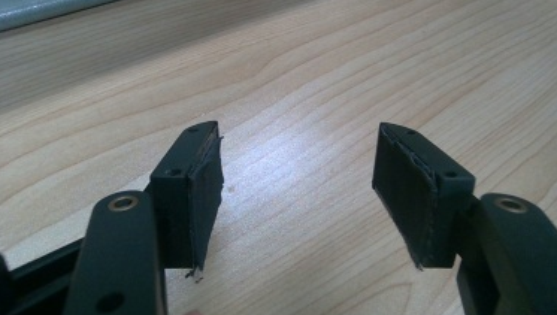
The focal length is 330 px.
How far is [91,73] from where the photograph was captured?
6.00 inches

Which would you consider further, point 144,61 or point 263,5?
point 263,5

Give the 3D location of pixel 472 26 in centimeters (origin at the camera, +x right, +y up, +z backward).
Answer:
(13.4, 9.1, -22.1)

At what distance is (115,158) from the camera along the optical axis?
13.8 centimetres

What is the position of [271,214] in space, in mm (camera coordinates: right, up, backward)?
(-3, -24, -140)

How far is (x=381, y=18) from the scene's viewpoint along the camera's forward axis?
0.679 ft

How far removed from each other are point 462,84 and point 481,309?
164mm

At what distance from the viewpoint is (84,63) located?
15.4 cm

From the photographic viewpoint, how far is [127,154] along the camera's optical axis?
0.140m

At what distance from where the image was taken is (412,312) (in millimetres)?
133

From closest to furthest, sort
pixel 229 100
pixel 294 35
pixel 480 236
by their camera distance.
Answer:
pixel 480 236 < pixel 229 100 < pixel 294 35

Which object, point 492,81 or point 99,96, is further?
point 492,81

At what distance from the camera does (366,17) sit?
205 mm

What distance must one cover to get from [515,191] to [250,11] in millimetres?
176

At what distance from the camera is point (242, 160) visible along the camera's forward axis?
14.8cm

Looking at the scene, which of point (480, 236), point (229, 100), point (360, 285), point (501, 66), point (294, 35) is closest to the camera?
point (480, 236)

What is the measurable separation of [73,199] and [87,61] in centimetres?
6.9

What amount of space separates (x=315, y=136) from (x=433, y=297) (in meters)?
0.087

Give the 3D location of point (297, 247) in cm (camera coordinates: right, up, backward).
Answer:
(0.8, -3.7, -13.6)

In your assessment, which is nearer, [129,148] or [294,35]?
[129,148]

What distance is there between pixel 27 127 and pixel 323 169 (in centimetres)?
13.0

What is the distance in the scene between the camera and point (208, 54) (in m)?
0.170

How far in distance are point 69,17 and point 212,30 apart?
0.072 metres
